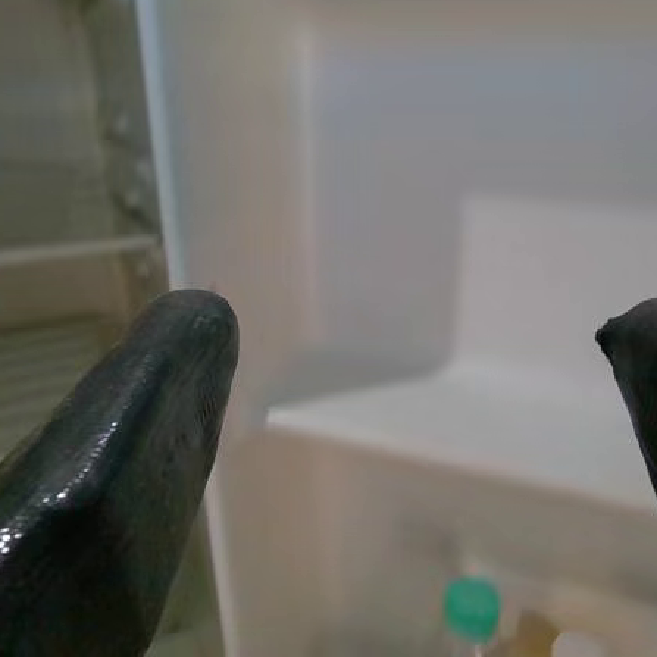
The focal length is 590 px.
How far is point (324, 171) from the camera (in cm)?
27.4
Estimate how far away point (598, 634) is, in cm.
29.2
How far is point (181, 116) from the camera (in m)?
0.213
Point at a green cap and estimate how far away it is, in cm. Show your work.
Position in the image: (474, 601)
Edges: (444, 609), (500, 609)
Size in the image = 500 - 444 = 56 px
Real size ≈ 3.0 cm
Depth = focal length × real size / size in the image = 590 × 3.0 / 56 = 31.6 cm
